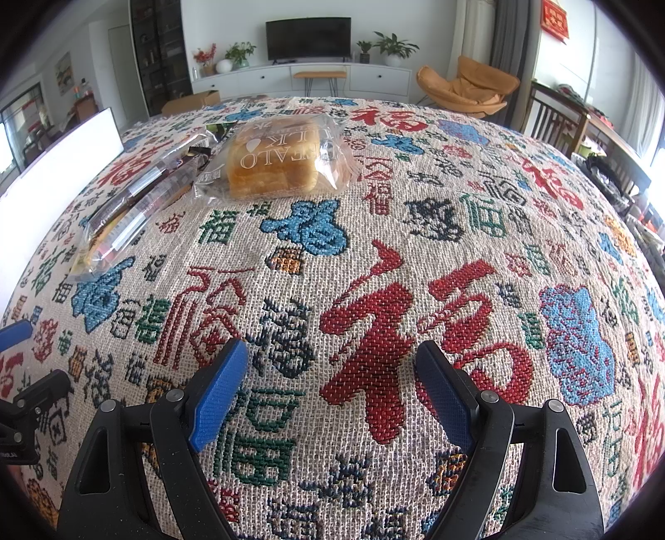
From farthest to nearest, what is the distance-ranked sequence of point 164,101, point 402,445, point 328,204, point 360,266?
1. point 164,101
2. point 328,204
3. point 360,266
4. point 402,445

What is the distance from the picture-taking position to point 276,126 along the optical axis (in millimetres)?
177

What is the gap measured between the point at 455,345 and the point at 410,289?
4.1 centimetres

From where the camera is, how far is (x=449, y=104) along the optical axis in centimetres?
126.4

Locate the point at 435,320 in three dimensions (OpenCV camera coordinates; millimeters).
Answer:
(57, 25, 128)

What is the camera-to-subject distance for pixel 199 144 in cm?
25.2

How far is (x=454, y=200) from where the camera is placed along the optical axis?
0.183 m

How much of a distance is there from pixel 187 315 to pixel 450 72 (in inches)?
111.09

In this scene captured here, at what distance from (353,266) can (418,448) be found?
10.5 cm

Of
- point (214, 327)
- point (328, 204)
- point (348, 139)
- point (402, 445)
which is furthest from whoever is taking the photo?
point (348, 139)

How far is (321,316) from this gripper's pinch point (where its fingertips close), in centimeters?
1.6

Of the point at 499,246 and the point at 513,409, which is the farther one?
the point at 499,246

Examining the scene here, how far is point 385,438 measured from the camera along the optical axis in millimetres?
91

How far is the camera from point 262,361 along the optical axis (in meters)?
0.115

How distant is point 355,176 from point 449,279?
121 mm

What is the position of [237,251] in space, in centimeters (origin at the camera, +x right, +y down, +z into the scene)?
(-5.9, -1.5, 15.8)

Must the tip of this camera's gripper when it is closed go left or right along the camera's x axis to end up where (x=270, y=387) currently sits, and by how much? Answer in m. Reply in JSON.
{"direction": "left", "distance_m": 0.027}

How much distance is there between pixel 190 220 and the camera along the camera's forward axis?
18.1 centimetres

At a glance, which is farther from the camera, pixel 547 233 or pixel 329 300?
pixel 547 233

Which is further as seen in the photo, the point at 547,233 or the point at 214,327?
the point at 547,233

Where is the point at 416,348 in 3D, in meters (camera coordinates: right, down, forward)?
(0.043, 0.036, 0.119)

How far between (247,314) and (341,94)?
8.756 feet

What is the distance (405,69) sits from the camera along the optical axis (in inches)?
71.29

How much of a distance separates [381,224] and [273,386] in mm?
126

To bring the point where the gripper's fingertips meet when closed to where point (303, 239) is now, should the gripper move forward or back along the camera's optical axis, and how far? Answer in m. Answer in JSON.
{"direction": "forward", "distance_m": 0.035}

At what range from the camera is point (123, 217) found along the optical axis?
16.0 cm

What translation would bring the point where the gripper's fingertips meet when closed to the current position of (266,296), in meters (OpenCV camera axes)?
(-0.035, -0.025, 0.008)
